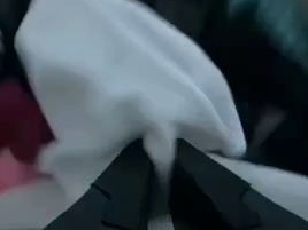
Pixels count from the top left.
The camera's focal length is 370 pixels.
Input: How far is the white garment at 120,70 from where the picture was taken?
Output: 10.9 cm
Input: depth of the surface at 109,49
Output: 11.3 cm
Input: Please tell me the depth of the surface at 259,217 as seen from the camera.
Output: 6.4 cm
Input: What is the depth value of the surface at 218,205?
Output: 6.9 cm
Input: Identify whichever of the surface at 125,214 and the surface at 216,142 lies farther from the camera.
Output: the surface at 216,142
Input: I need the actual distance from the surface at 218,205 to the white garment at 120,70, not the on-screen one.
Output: 5.5 cm
